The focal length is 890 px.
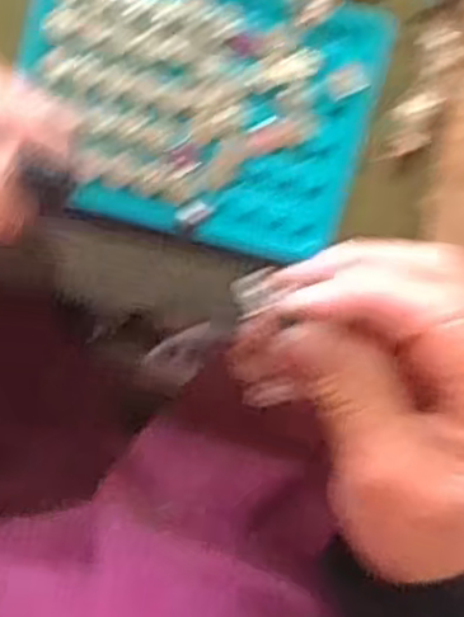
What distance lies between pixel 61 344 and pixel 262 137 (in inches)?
7.65

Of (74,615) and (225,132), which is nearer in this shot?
(74,615)

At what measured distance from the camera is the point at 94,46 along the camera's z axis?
335mm

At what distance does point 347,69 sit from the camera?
0.34 m

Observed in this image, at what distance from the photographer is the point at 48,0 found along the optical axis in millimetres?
331

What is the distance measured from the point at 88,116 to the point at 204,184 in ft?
0.17

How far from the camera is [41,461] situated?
45.6 cm

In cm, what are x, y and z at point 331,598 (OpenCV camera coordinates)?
(4.3, 12.8, 38.9)

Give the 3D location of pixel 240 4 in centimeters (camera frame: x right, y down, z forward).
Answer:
(0.3, -11.4, 34.0)

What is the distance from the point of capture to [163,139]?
1.122 ft

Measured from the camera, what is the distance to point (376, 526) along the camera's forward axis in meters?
0.29

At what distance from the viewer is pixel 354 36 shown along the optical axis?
341 mm

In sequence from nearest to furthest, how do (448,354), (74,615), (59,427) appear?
1. (448,354)
2. (74,615)
3. (59,427)

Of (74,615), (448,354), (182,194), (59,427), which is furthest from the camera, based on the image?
(59,427)

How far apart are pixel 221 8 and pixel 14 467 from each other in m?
0.25

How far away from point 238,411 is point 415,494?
6.75 inches

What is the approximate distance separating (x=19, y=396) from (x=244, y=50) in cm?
22.8

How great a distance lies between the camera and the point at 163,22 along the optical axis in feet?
1.11

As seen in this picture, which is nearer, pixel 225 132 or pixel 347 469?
pixel 347 469

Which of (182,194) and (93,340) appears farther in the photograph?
(93,340)

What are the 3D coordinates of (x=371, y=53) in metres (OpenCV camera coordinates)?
(0.052, -0.096, 0.343)

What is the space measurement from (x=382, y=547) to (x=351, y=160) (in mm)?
147

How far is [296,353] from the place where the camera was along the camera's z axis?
284mm
